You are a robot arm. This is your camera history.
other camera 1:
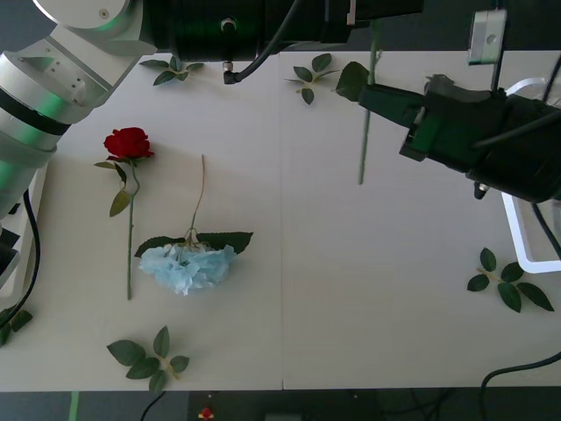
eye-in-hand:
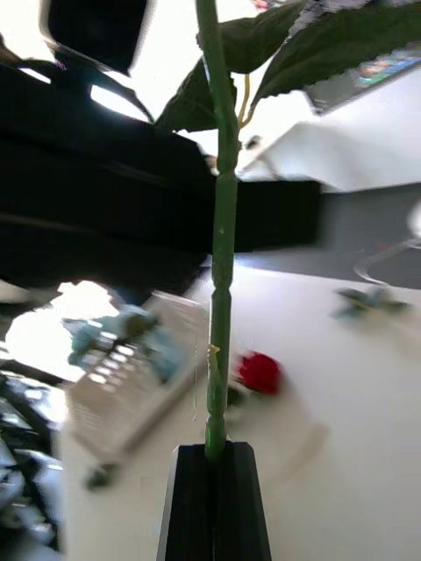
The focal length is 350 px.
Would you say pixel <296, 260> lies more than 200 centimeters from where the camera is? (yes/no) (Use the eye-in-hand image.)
Yes

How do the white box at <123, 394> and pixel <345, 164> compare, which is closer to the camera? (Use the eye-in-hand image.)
white box at <123, 394>

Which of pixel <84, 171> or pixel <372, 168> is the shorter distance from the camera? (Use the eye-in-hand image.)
pixel <84, 171>

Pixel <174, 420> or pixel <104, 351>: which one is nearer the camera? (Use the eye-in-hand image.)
pixel <174, 420>

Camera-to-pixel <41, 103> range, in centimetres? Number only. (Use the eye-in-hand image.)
10.8

